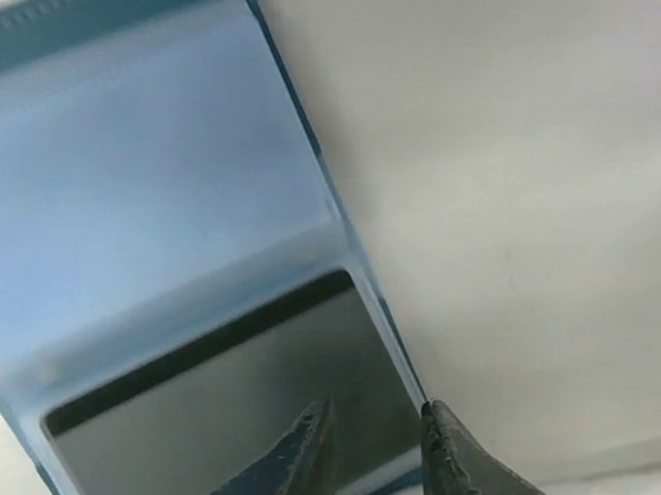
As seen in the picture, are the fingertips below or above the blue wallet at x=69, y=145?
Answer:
In the picture, the fingertips are below the blue wallet at x=69, y=145.
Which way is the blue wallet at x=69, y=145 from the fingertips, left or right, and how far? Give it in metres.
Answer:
Taken left-right from the claw, the blue wallet at x=69, y=145 is located 0.07 m left.
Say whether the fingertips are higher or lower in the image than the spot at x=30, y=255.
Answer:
The fingertips are lower in the image.
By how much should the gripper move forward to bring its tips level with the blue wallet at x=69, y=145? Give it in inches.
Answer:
The along-axis distance from the fingertips to the blue wallet at x=69, y=145 works out to 2 in.
